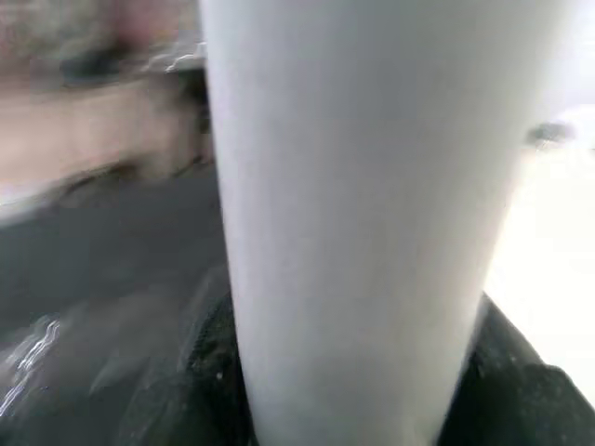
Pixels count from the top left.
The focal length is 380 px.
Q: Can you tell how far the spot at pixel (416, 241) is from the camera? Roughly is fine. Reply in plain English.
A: It's roughly 2 inches from the lens.
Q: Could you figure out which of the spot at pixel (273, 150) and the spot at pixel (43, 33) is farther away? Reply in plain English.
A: It's the spot at pixel (43, 33).
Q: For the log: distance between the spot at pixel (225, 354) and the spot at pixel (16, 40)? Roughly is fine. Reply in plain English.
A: approx 42 inches
